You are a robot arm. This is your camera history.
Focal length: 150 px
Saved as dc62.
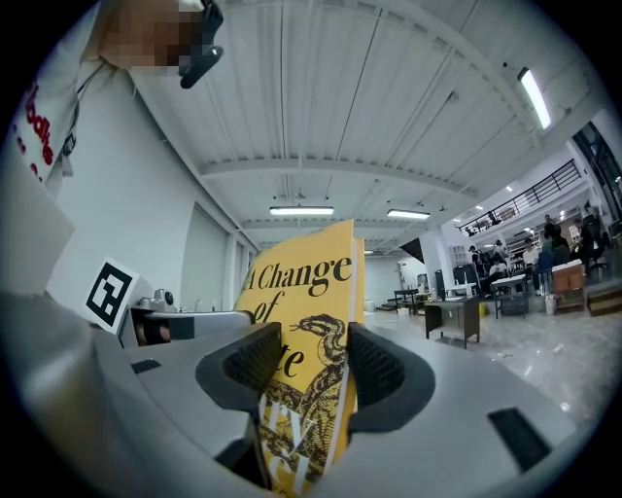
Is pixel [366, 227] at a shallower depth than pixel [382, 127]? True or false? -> False.
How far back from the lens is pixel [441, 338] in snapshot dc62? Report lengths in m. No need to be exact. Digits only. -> 1.9
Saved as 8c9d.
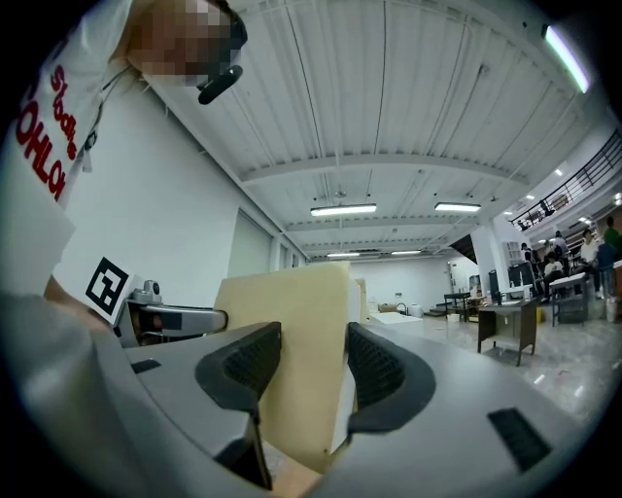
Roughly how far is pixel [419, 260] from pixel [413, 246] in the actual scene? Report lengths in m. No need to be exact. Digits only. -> 0.8
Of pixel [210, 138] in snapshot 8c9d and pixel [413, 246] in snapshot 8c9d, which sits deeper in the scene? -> pixel [413, 246] in snapshot 8c9d
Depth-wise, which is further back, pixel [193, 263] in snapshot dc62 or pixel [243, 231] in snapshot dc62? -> pixel [243, 231] in snapshot dc62
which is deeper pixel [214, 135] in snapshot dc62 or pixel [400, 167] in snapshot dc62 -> pixel [400, 167] in snapshot dc62
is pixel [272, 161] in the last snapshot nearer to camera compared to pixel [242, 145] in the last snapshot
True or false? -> False.
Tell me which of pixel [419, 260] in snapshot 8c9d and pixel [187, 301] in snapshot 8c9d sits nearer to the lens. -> pixel [187, 301] in snapshot 8c9d
